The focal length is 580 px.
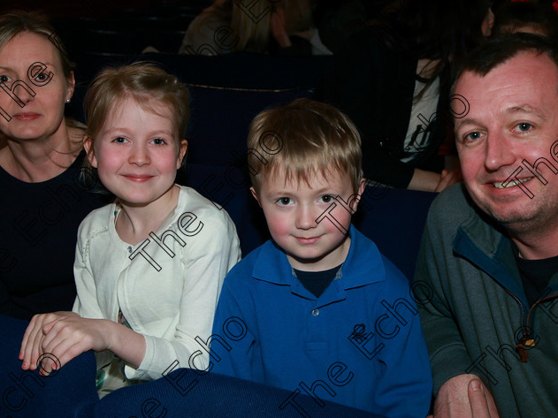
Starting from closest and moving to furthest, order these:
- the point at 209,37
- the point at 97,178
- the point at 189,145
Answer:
the point at 97,178 < the point at 189,145 < the point at 209,37

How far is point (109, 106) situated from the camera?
4.95 feet

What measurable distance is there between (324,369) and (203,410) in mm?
515

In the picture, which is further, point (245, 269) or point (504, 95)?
point (245, 269)

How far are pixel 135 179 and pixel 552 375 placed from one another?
1.06m

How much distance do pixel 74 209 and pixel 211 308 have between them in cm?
61

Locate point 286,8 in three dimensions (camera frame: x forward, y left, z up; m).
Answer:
(4.18, -0.06, 1.46)

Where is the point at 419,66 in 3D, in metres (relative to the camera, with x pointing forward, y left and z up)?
(2.13, -0.52, 0.53)

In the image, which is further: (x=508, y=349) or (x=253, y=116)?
(x=253, y=116)

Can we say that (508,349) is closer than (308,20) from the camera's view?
Yes

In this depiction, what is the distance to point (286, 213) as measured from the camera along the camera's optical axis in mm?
1362

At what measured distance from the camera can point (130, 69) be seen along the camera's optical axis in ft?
5.12

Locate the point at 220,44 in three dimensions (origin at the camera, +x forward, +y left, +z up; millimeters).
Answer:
(3915, 396, 1118)

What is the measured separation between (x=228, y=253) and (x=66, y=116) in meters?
1.07

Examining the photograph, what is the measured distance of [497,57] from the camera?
48.4 inches

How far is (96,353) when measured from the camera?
1540 millimetres

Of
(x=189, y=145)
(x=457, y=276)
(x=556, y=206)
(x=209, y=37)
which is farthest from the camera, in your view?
(x=209, y=37)

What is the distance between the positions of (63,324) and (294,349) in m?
0.52

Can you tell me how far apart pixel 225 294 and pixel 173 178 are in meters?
0.34

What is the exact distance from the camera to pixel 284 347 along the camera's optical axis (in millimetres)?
1375

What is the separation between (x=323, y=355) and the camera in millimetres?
1362

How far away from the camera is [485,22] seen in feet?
6.83

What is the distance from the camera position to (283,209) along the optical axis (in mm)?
1372
